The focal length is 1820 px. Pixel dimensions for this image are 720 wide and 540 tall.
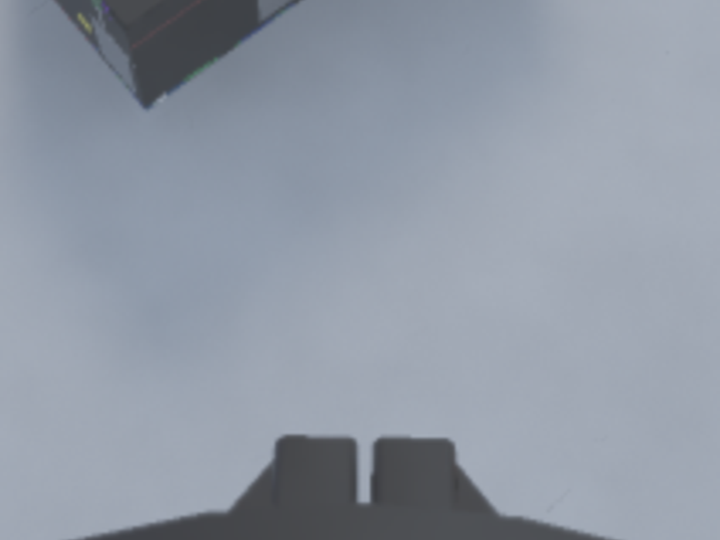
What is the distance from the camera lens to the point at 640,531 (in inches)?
15.69

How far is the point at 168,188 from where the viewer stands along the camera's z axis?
42.1cm

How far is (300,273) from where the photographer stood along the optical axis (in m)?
0.415

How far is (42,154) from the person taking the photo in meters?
0.424

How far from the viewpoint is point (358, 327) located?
41.2cm
